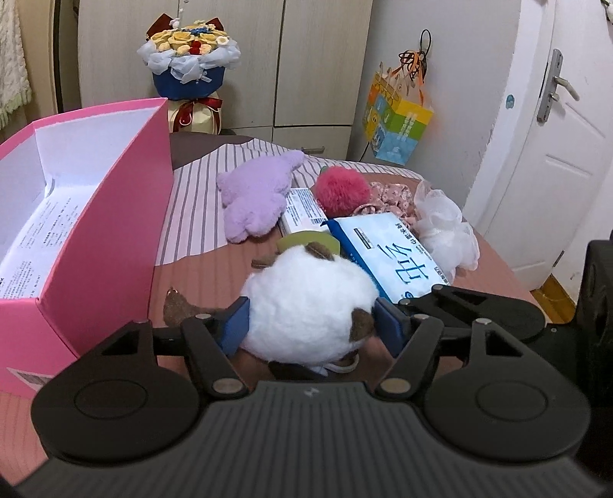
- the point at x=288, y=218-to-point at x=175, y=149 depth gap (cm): 14.0
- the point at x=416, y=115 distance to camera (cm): 66.1
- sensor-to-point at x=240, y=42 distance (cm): 75.0
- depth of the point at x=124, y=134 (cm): 26.4
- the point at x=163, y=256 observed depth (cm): 22.7
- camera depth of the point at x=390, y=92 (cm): 69.9
